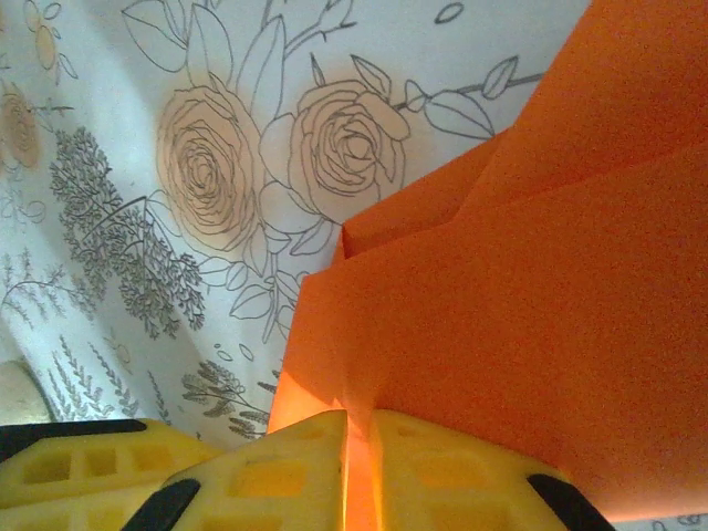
1. Along the viewing direction, how far away is the spot at (156,180)?
Somewhere near 11.6 centimetres.
2. How far back from the lens is the spot at (239,350)?
Close to 11.5 centimetres.
3. Estimate how far from the lens the spot at (468,399) is.
The depth is 7.2 centimetres.
4. Quick one: depth of the spot at (156,448)?
12.3 centimetres or so.
